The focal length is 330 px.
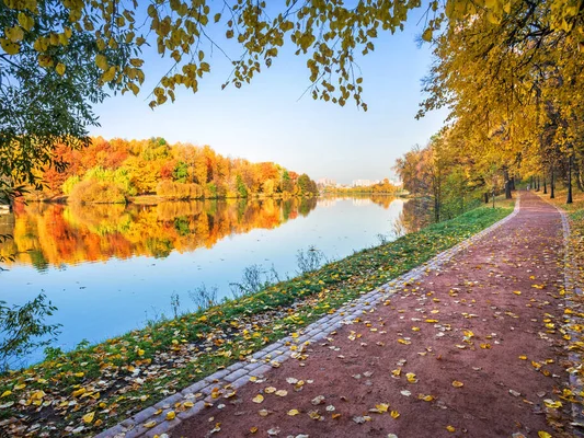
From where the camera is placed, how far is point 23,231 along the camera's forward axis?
965 inches

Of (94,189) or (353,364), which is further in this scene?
(94,189)

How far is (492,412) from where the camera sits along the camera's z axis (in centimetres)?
310

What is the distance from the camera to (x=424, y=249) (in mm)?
11524

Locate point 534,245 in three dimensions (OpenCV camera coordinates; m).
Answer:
(7.71, 0.86, 10.38)

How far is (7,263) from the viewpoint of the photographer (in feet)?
48.4

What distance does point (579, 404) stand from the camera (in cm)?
312

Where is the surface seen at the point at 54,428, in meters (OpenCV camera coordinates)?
(-2.30, 2.03, 3.23)

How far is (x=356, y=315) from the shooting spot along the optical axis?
564cm

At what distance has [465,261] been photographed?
9.11 meters

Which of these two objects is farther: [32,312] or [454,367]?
[32,312]

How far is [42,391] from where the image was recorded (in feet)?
12.7

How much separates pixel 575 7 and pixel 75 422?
18.5 ft

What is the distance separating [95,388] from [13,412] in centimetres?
74

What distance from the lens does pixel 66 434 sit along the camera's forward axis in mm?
3125

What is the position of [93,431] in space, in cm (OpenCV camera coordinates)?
(-186, 200, 312)

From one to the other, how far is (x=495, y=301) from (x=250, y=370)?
15.2 feet

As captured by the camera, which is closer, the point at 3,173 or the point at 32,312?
the point at 3,173

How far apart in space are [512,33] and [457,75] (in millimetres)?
1423

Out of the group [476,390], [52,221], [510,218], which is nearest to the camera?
[476,390]

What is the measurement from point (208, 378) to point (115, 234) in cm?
2252

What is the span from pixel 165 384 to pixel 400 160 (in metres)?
55.0

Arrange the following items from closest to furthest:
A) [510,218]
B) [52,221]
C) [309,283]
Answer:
[309,283] < [510,218] < [52,221]
